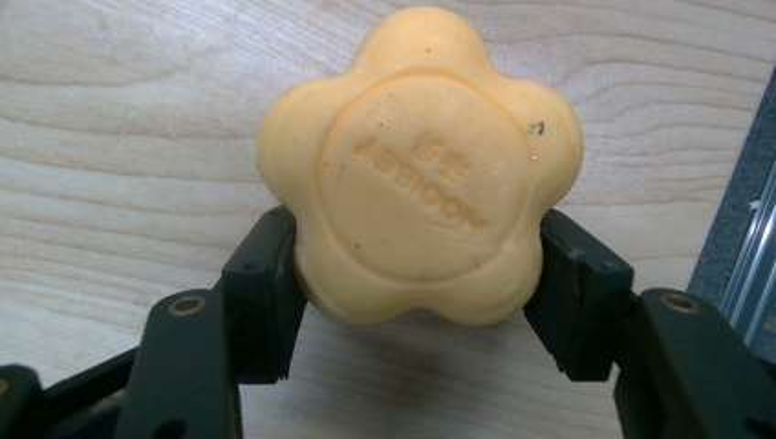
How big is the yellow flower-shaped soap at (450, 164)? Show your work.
Real size ≈ 5.3 cm
Opposite edges: (301, 274), (552, 90)
Size in the image = √((552 - 301)² + (274 - 90)²) = 311 px
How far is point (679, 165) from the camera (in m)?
0.112
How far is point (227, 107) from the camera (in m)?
0.110
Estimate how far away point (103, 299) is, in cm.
11.4
